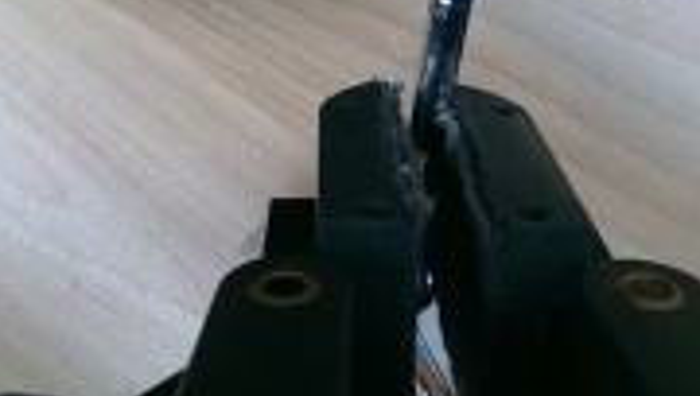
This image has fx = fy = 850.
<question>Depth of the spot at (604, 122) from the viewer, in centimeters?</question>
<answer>Roughly 21 cm</answer>
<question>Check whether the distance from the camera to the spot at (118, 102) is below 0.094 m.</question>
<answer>No</answer>
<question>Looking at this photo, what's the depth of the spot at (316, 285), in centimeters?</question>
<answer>Roughly 7 cm</answer>
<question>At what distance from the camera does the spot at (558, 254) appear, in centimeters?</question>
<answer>Roughly 8 cm</answer>
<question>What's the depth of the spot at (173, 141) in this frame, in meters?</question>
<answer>Roughly 0.21 m</answer>
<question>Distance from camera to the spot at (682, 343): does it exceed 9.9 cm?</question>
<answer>No</answer>
